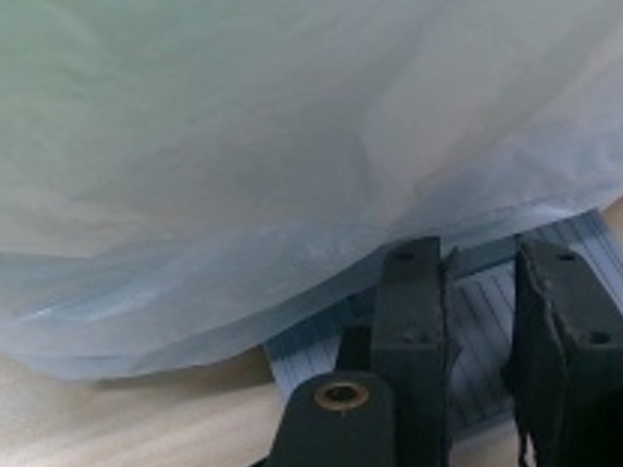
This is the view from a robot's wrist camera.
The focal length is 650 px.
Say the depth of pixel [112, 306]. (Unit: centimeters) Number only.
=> 10.7
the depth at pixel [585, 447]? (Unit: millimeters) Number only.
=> 70
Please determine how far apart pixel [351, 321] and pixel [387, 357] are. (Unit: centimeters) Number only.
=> 4.6
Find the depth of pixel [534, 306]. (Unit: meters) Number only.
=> 0.085
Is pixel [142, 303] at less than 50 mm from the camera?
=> No.
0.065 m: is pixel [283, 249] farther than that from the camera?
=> Yes.
